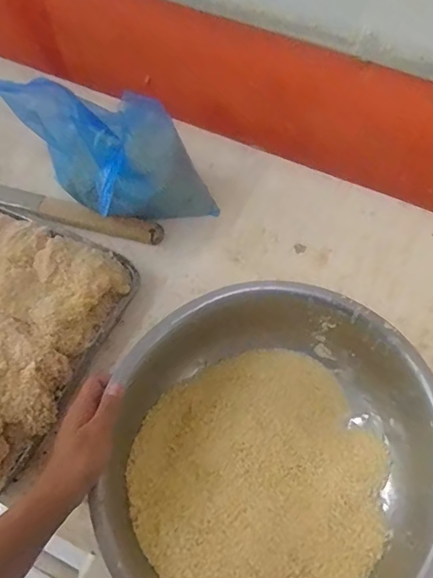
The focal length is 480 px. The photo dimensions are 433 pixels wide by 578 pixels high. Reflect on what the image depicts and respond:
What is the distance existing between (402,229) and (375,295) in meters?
0.14

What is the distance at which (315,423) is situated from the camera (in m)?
0.61

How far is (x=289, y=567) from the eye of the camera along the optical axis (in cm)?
52.4

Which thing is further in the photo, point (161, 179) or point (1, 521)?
point (161, 179)

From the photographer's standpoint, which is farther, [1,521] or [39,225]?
[39,225]

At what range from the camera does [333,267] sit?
2.436 feet

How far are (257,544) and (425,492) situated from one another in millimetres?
195

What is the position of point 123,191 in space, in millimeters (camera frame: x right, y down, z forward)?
(-132, -140, 698)

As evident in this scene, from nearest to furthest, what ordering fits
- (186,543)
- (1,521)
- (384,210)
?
(1,521) → (186,543) → (384,210)

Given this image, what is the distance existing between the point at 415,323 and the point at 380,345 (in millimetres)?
172

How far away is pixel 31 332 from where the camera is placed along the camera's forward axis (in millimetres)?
641

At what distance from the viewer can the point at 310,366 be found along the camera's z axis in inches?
24.85

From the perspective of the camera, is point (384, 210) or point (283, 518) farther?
point (384, 210)

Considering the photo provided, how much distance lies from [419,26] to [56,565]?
2.878 feet

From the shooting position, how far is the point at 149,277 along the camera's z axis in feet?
2.46

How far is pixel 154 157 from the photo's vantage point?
2.256 feet

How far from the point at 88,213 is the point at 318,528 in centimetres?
57.1

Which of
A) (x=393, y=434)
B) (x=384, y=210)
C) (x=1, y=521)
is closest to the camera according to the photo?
(x=1, y=521)

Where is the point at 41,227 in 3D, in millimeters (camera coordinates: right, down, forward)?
(-250, -87, 701)

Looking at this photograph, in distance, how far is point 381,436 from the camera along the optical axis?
59.1 centimetres

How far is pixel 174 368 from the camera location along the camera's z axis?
1.918ft

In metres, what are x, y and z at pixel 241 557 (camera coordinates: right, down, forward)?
(0.029, 0.298, 0.518)

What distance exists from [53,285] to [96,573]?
0.38 m
